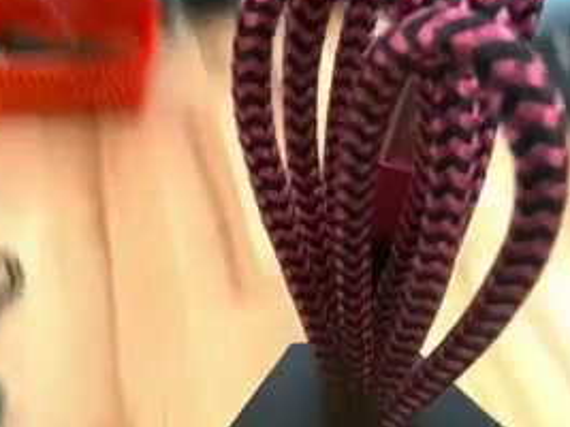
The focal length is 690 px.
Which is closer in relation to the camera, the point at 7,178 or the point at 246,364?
the point at 246,364

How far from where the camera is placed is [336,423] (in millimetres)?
91

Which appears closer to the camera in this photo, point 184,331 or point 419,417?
point 419,417

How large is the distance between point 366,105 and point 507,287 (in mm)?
23

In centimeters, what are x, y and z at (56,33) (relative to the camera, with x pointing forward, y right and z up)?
(57.5, -18.8, 14.8)

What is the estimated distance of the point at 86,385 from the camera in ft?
1.220

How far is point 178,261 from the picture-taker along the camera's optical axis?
0.441 meters

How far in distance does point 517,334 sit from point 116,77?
0.326 metres

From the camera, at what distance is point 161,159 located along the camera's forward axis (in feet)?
1.673

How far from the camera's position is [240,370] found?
1.274 ft

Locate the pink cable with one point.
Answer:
[400,122]

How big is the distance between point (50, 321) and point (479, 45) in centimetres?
38.0

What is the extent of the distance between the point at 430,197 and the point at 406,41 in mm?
16

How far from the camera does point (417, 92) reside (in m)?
0.068

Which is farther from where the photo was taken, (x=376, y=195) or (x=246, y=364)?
(x=246, y=364)

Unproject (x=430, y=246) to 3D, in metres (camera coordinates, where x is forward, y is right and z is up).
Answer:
(0.074, 0.015, -0.004)

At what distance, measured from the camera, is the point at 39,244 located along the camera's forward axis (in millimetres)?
440

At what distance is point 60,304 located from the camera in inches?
16.10
